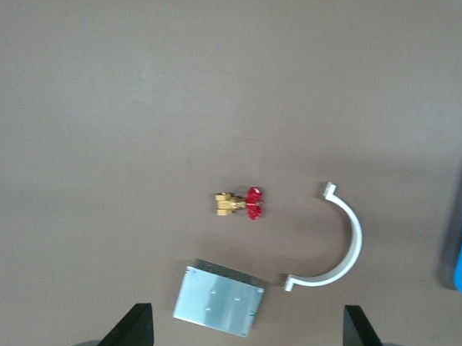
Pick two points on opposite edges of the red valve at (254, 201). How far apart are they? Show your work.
Physical span ≈ 5.1 cm
Edges: (254, 187), (254, 219)
Span in pixels = 219 - 187 = 32 px
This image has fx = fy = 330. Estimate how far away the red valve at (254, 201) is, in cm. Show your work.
Depth = focal length * physical span / span in pixels = 330 * 5.1 / 32 = 52.6 cm
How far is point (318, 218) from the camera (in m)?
0.552
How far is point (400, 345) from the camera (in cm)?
60.8
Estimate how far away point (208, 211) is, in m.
0.545
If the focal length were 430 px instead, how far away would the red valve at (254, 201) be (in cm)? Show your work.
Depth = focal length * physical span / span in pixels = 430 * 5.1 / 32 = 68.5 cm
